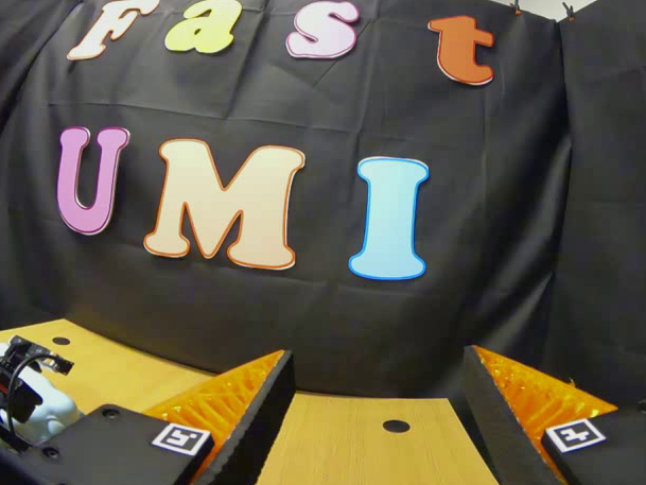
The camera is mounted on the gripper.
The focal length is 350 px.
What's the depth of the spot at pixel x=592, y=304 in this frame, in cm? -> 59.7cm
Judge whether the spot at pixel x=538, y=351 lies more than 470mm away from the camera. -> Yes
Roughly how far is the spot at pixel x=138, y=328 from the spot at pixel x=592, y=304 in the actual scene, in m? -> 1.098m
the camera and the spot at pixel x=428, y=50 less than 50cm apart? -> No
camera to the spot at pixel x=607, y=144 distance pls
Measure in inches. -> 23.0in
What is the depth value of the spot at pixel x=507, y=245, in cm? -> 73.6cm
